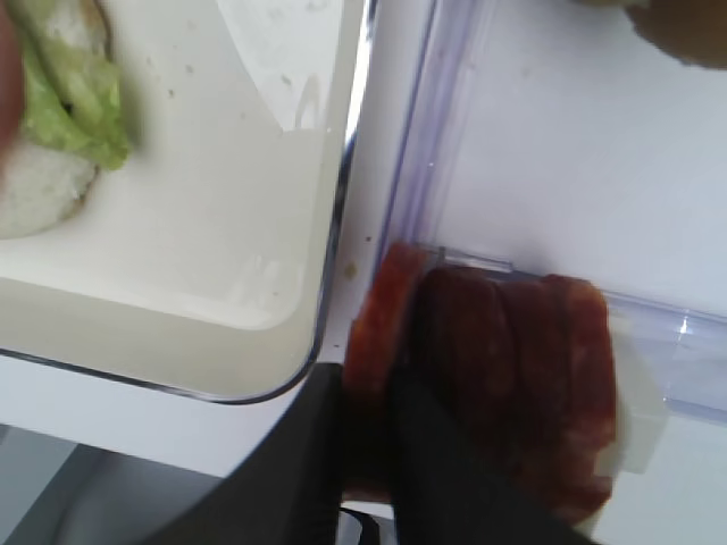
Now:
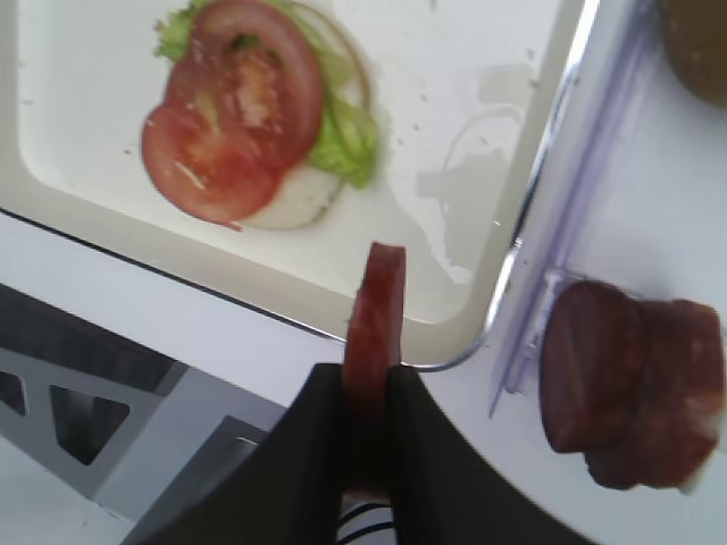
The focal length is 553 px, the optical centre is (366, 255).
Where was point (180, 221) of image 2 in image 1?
out of view
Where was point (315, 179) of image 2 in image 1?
[48, 162]
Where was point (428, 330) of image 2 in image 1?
[260, 340]
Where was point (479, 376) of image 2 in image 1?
hidden
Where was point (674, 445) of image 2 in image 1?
[559, 490]
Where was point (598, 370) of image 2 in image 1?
[455, 398]
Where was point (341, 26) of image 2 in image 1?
out of view
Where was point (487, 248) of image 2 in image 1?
[317, 227]
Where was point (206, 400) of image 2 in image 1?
hidden
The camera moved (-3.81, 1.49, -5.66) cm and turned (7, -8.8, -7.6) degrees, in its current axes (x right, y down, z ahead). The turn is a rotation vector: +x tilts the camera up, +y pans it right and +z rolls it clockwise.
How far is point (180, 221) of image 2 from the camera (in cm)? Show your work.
Match in image 1: out of view, so can't triangulate
Estimated depth ≈ 26.6 cm
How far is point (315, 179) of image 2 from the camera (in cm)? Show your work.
Match in image 1: (48, 162)
Lens distortion: small
With the camera's turn undone = (48, 162) rotated by (-7, 8.8, 7.6) degrees = (166, 202)
Disparity in x = 166 - 315 = -149 px
Pixels from centre = 166 - 366 = -200 px
Depth = (focal length * move right - pixels from centre * move ahead) / disparity = (553 * (-3.81) - (-200) * (-5.66)) / (-149) = (-2106.93 - 1132) / (-149) = -3238.93 / (-149) = 21.7 cm
